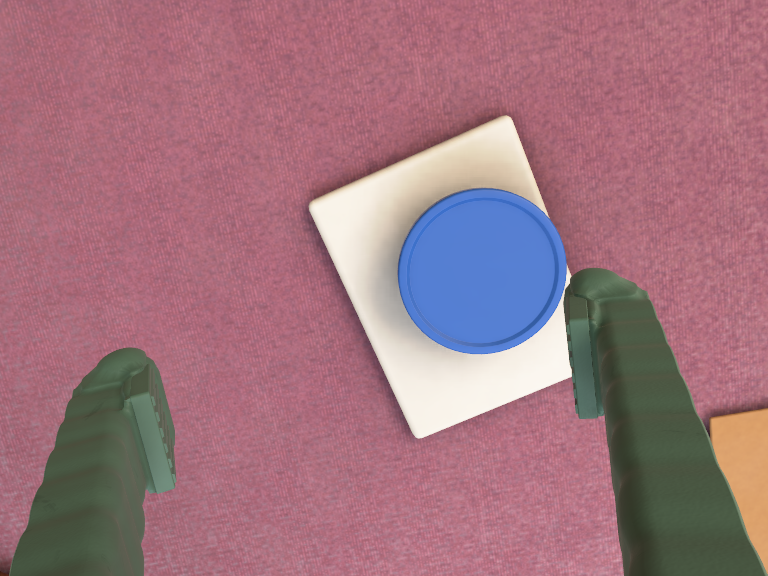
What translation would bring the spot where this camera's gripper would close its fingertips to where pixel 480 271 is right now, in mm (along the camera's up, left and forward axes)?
(36, -64, 151)

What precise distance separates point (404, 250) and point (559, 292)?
9.6 centimetres

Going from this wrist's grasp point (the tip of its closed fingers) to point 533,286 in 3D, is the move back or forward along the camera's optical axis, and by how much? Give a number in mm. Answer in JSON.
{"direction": "forward", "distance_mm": 154}

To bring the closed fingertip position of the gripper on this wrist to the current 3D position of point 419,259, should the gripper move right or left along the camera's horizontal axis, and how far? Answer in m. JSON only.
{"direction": "right", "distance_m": 0.027}

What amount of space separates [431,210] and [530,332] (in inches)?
3.77

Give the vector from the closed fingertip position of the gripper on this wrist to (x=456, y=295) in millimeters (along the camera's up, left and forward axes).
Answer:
(22, -50, 154)

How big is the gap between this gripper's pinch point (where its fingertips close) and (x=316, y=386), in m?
0.226

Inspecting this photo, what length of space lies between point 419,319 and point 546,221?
0.308 feet

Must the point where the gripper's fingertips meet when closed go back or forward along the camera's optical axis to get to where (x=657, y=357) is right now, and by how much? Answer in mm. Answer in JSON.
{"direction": "back", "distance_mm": 75}

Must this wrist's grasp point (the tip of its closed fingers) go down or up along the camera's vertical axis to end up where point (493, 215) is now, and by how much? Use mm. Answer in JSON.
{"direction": "up", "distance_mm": 68}

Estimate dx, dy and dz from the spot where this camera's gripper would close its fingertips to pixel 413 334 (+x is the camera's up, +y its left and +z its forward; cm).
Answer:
(-0.5, -2.6, 19.7)

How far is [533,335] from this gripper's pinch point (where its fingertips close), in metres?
0.187

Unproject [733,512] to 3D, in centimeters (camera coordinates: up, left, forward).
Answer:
(-3.4, -5.3, 9.8)

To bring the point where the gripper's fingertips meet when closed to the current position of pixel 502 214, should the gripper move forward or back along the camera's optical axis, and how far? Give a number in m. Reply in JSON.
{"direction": "forward", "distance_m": 0.144}

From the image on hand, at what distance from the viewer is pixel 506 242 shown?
0.380 meters

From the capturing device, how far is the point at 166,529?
0.472 m

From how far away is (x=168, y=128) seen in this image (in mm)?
409

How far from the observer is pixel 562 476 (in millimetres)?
469

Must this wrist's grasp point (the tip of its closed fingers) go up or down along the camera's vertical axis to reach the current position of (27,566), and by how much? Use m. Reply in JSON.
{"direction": "down", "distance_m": 0.024}

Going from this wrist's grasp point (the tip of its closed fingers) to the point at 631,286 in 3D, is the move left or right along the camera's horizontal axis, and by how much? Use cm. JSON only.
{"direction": "right", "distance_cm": 8.7}
